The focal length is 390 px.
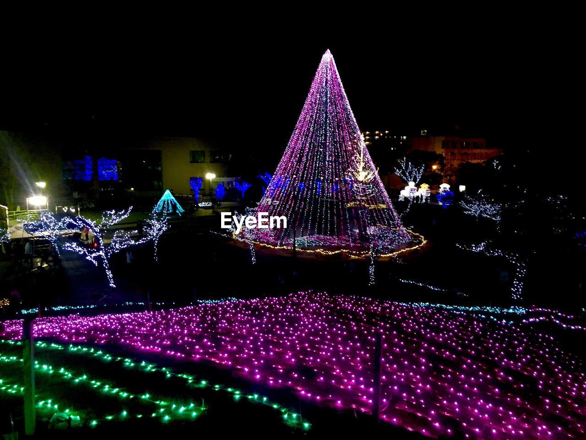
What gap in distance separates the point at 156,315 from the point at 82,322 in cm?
134

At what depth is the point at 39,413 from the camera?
3.74 m

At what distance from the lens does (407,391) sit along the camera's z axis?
465cm

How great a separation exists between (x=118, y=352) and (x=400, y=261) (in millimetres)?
11910

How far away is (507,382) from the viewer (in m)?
5.43

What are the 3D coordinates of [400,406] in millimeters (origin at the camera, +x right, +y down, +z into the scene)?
(1162, 2020, 4254)

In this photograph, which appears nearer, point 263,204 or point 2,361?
point 2,361

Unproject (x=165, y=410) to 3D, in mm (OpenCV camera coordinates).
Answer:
(-1223, 1832, 3783)

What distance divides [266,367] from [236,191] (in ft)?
115

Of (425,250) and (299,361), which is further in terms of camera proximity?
(425,250)

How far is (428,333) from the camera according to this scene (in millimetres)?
6836

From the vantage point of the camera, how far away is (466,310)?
8.97 m

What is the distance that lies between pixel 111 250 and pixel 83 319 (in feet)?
20.8

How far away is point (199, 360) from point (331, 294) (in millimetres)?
5167

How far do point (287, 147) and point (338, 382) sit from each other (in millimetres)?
12435

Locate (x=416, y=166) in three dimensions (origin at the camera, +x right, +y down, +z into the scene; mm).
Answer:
(13662, -5934, 43344)

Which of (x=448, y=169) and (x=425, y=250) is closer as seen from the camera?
(x=425, y=250)

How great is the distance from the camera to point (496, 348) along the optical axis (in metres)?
6.60

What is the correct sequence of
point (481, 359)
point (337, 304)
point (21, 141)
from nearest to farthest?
1. point (481, 359)
2. point (337, 304)
3. point (21, 141)

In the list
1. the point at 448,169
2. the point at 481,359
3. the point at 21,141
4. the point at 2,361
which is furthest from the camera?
the point at 448,169

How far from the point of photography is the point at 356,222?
17.8 metres

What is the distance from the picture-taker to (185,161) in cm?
3841

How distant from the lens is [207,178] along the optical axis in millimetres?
39250
